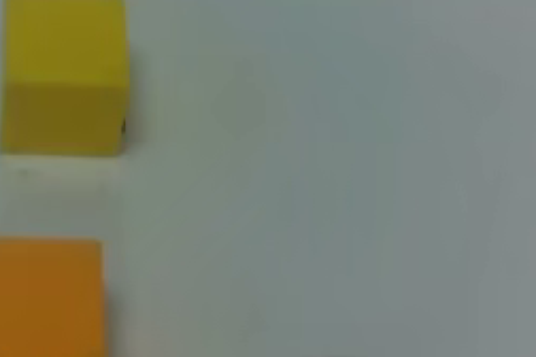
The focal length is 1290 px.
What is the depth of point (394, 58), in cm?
48.4
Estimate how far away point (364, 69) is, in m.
0.479
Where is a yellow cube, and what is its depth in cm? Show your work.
Pixel: (62, 64)
Edge pixels: (4, 69), (129, 73)
Size in pixels = sqrt((129 - 4)**2 + (73 - 69)**2) = 125 px
Actual size ~ 3.9 cm
Distance from the camera = focal length * actual size / size in pixels = 1290 * 3.9 / 125 = 40.2 cm
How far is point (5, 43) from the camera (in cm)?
40.7
